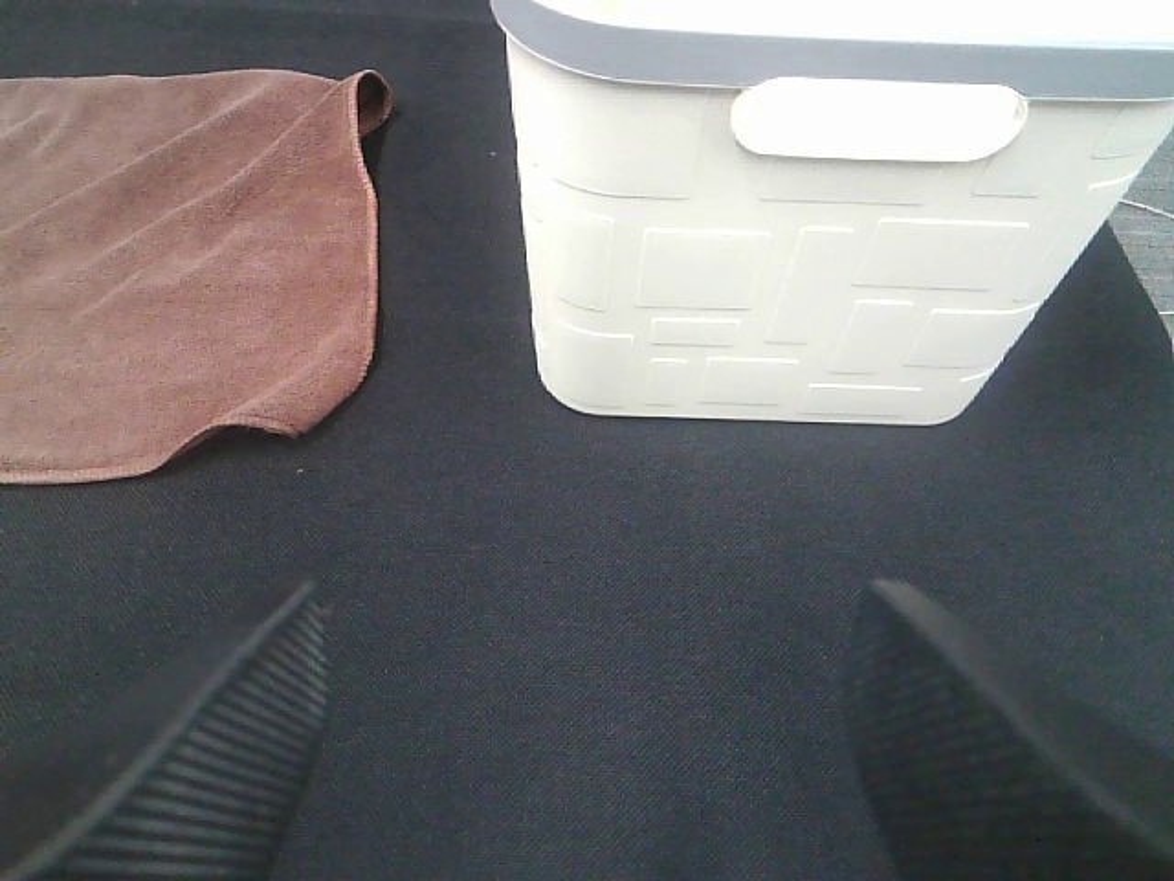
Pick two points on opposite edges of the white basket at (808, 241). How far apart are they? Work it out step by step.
Real size ≈ 21.3 cm
Edge pixels: (521, 212), (1110, 212)
Apparent size = 1110 − 521 = 589 px
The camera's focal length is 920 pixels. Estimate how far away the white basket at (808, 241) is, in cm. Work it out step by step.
Depth = focal length × real size ÷ apparent size = 920 × 21.3 ÷ 589 = 33.3 cm
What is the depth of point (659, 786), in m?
0.339
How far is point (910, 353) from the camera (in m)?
0.397
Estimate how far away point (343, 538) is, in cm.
39.6
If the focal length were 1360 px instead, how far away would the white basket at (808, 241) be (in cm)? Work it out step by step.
Depth = focal length × real size ÷ apparent size = 1360 × 21.3 ÷ 589 = 49.2 cm
